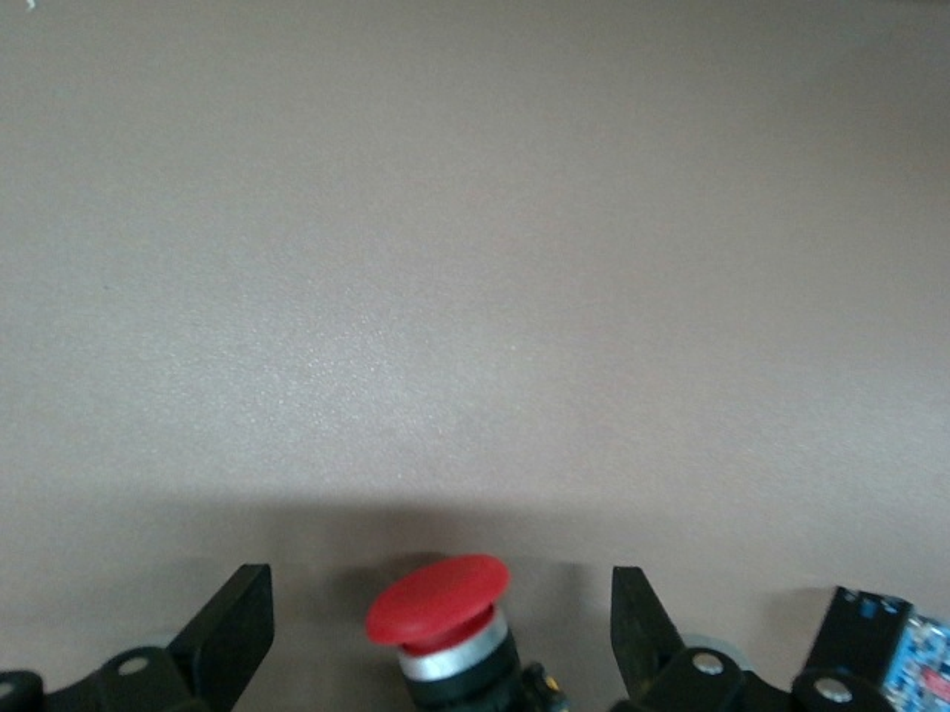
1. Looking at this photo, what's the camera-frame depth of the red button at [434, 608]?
about 14.3 cm
